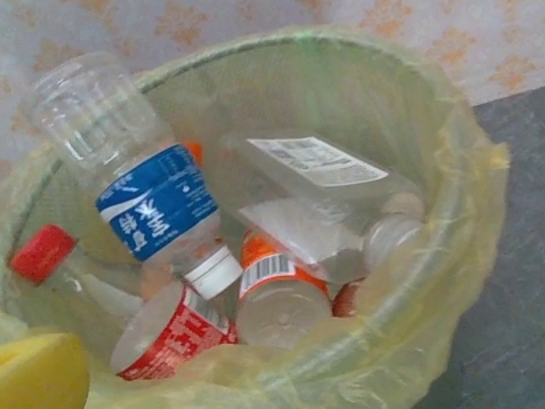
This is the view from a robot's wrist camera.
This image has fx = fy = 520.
If paper is unrolled rightward across the image from beyond both, which of the upended blue-banded bottle seen at (120,151) or the white-labelled bottle seen at (283,301) vanishes under it first?
(a) the white-labelled bottle (b) the upended blue-banded bottle
-> (b)
To shift a zoomed-in viewing window from the white-labelled bottle seen at (283,301) over to the upended blue-banded bottle seen at (120,151), would the window move right or left?
(a) left (b) right
-> (a)
